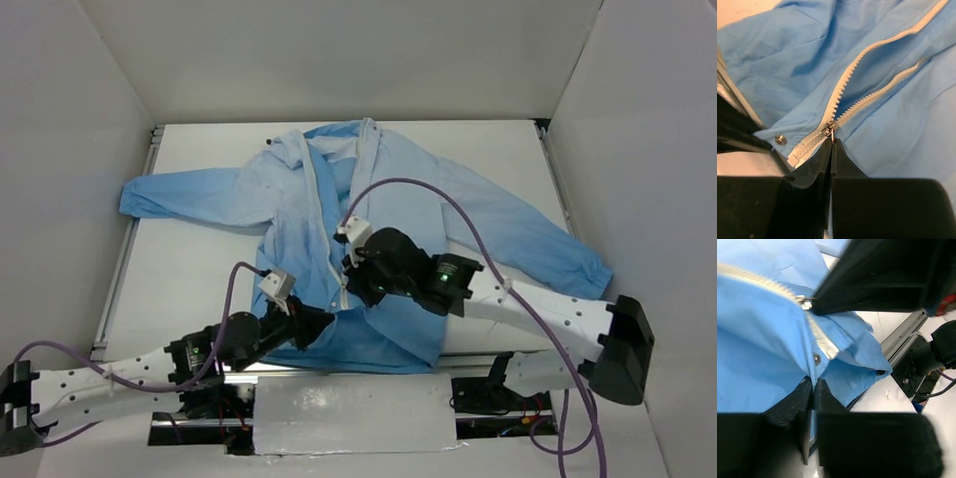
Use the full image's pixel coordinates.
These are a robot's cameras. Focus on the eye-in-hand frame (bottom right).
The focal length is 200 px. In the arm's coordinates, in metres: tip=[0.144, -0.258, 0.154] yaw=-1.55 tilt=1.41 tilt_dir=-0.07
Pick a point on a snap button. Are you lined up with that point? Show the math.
Snap button: pixel (817, 358)
Where the gripper would land if lowered straight down: (768, 413)
Offset right in the picture ≈ -0.005 m (measured in the arm's xy plane; from this camera angle, the point appears right of the landing spot)
Offset up in the picture ≈ 0.013 m
Picture right, in the arm's axes = (cos(yaw), sin(yaw)) = (cos(-1.55), sin(-1.55)) = (0.021, -1.000)
Picture up, in the arm's axes = (-sin(yaw), cos(yaw)) = (1.000, 0.021)
Move = offset right × picture right + offset up × picture up = -0.005 × (0.021, -1.000) + 0.013 × (1.000, 0.021) = (0.013, 0.005) m
Target = tip + move = (0.144, -0.258) + (0.013, 0.005) = (0.157, -0.253) m
Length of the move = √(0.013² + 0.005²) = 0.014 m
Lined up (within 0.02 m)? 0.014 < 0.02, so yes
